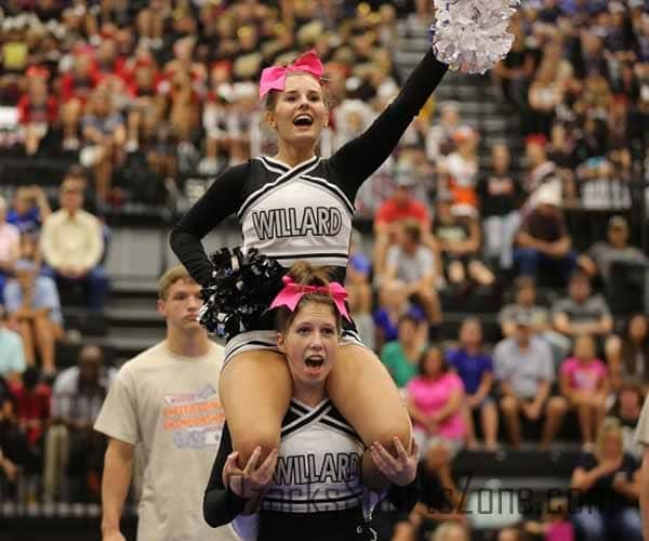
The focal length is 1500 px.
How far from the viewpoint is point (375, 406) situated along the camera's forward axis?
5.33 meters

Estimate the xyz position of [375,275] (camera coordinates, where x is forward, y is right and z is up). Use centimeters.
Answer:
(1408, 48, -5)

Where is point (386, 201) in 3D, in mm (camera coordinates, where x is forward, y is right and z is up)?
(14633, 606, 670)

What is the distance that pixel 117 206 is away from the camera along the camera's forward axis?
14.9 metres

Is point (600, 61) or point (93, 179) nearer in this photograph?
point (93, 179)

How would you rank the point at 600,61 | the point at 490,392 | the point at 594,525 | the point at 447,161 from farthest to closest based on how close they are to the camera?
1. the point at 600,61
2. the point at 447,161
3. the point at 490,392
4. the point at 594,525

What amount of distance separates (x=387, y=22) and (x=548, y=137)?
3.78 metres

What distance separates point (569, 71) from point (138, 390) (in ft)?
41.3

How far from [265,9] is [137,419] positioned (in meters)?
13.4

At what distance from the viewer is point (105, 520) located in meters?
6.57

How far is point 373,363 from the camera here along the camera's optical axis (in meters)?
5.50

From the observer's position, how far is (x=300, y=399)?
548cm

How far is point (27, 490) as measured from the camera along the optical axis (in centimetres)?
1119

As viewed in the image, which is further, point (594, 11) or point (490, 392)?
point (594, 11)

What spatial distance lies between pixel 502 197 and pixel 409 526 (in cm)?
580

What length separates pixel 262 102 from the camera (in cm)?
591

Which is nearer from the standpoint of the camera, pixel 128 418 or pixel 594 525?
pixel 128 418

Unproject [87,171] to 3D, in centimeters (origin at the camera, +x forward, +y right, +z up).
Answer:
(1481, -234, 98)

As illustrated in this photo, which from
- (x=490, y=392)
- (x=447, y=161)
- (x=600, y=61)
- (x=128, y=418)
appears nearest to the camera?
(x=128, y=418)

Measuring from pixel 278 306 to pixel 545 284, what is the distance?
967 cm

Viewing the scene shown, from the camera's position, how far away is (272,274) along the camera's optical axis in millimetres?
5473

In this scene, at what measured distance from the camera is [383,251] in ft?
45.8

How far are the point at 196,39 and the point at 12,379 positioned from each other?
25.8ft
